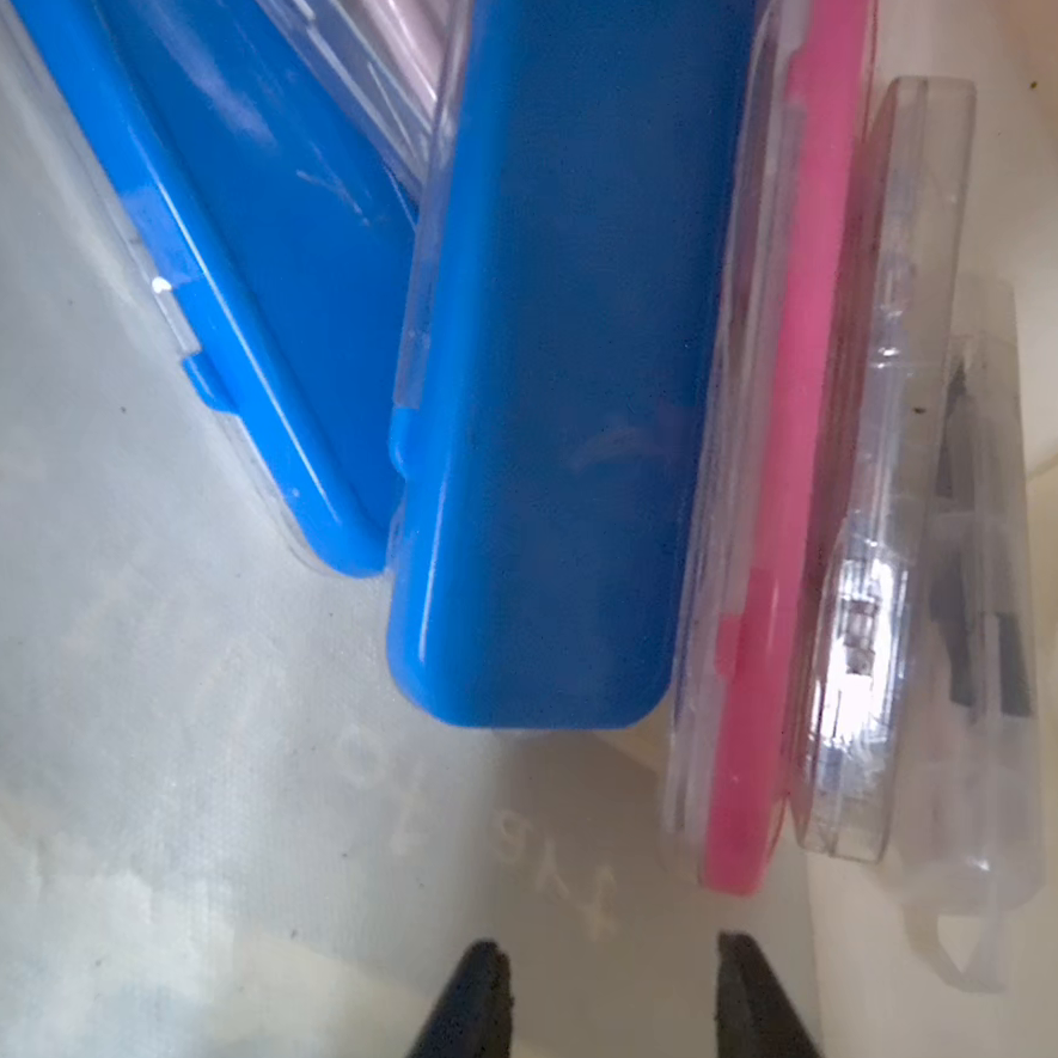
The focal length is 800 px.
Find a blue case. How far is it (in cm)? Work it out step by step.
Location: (264, 201)
Opposite edges: (108, 176), (312, 74)
Apparent size = √((312 − 108)² + (176 − 74)²) = 228 px
Physical size ≈ 3.5 cm
Distance from the camera = focal length × physical size ÷ apparent size = 800 × 3.5 ÷ 228 = 12.3 cm
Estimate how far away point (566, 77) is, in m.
0.117
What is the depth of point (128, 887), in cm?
11.3
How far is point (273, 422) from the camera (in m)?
0.127
